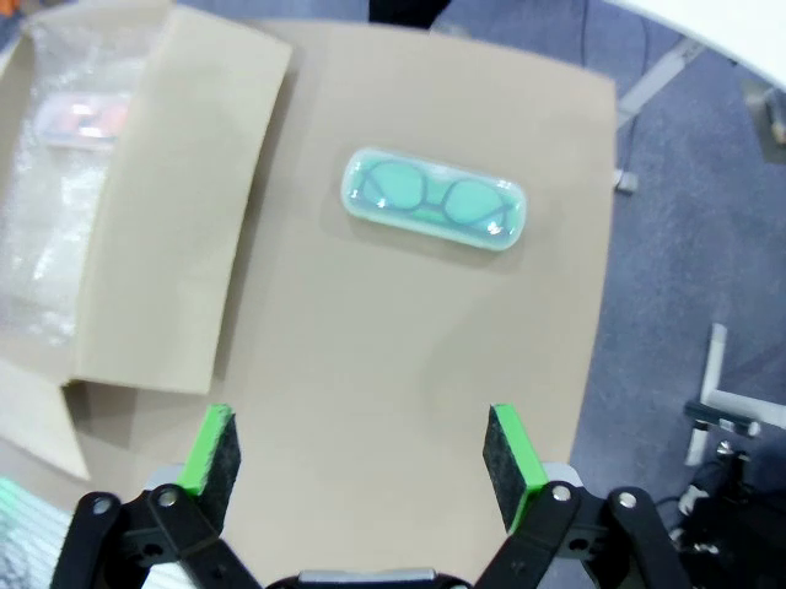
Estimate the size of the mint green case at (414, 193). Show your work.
True size ~ 16.2 cm
Endpoints: (343, 176), (524, 221)
Size in the image = sqrt((524 - 343)**2 + (221 - 176)**2) = 187 px
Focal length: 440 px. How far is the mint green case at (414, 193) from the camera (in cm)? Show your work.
Distance from the camera = focal length * true size / size in the image = 440 * 16.2 / 187 = 38.1 cm
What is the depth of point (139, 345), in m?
0.332
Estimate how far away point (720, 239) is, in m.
1.269
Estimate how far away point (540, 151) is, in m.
0.399
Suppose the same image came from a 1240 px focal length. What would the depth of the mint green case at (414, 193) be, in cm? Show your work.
Distance from the camera = focal length * true size / size in the image = 1240 * 16.2 / 187 = 107.4 cm
